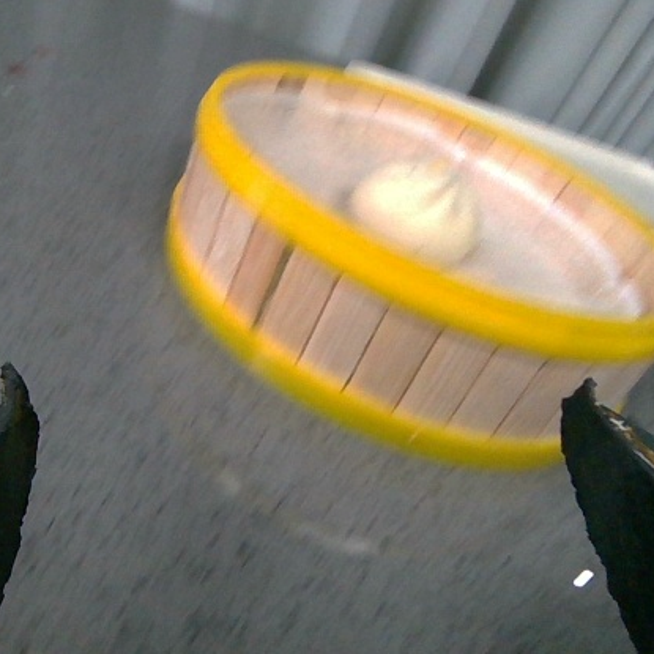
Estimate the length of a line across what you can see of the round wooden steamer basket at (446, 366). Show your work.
Actual span ≈ 18.0 cm
Edges: (190, 161), (633, 382)
Span in the image = √((633 - 190)² + (382 - 161)²) = 495 px
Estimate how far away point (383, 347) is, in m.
0.20
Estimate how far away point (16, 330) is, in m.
0.21
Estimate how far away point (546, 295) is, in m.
0.29
